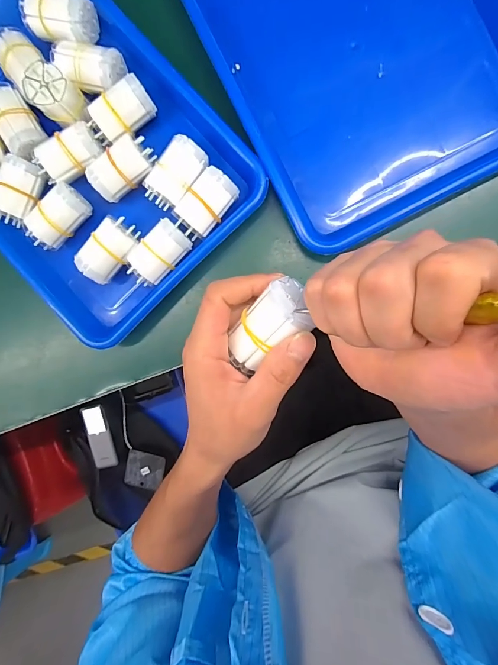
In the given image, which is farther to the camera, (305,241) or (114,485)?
(114,485)

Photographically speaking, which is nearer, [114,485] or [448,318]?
[448,318]

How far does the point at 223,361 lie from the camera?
0.222m

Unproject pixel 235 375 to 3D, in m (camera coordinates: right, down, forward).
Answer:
(-0.008, 0.027, 0.224)

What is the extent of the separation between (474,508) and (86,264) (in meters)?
0.383

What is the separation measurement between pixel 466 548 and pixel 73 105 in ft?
1.608

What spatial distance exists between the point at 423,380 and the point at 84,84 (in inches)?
15.37

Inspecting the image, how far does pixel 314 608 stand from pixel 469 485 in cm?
14.9

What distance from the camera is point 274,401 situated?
212 mm

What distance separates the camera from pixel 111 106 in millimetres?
321

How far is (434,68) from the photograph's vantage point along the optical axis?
0.320 metres

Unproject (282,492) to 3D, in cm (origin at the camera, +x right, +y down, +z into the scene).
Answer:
(4.2, 19.9, 43.7)

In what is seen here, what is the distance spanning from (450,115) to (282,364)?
299 millimetres

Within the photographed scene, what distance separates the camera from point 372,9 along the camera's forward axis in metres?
0.325

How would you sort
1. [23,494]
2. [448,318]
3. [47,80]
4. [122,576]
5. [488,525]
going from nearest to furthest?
1. [448,318]
2. [488,525]
3. [47,80]
4. [122,576]
5. [23,494]

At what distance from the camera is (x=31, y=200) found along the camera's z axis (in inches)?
13.94

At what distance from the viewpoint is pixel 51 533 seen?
1.278 metres

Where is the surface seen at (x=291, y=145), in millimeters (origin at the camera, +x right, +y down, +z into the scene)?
(42, -181, 340)

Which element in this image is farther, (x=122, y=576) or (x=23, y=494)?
(x=23, y=494)

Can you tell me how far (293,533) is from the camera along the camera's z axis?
332 millimetres

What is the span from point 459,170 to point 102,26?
0.377m

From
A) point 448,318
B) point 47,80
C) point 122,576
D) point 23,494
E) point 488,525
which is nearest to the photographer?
point 448,318

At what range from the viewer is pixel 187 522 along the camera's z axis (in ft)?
0.982
